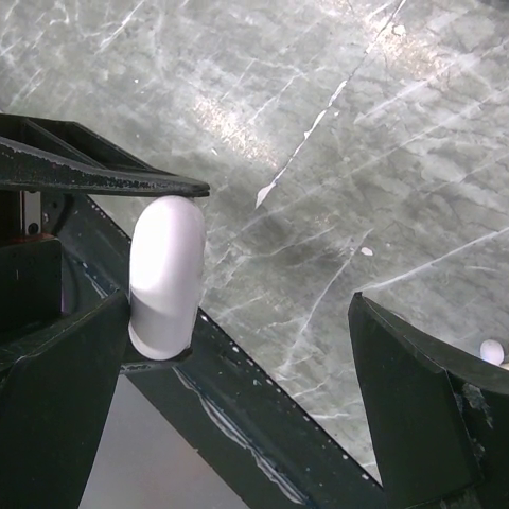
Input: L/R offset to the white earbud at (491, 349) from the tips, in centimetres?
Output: 15.5 cm to the right
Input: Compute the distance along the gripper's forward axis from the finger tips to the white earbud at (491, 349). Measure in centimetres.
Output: 4.0 cm
